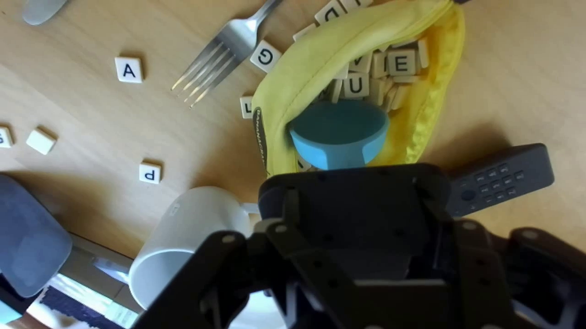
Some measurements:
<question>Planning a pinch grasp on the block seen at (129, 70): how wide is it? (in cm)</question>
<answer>I'd say 2.0cm.</answer>
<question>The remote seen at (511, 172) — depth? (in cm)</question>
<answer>27.7cm.</answer>
